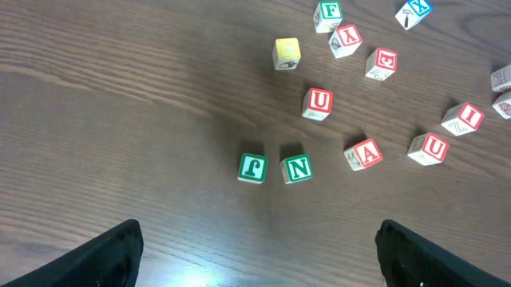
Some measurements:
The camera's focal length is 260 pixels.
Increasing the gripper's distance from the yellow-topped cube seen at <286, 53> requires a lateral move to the left.
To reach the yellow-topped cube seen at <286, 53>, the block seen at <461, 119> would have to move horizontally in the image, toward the left.
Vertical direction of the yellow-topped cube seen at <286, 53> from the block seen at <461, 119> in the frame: up
